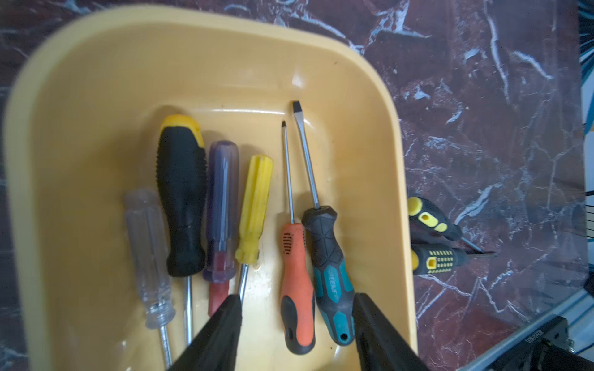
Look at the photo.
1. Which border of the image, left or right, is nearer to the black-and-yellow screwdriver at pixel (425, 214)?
right
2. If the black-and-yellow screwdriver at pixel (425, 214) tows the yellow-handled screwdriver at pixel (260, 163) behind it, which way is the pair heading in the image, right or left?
right
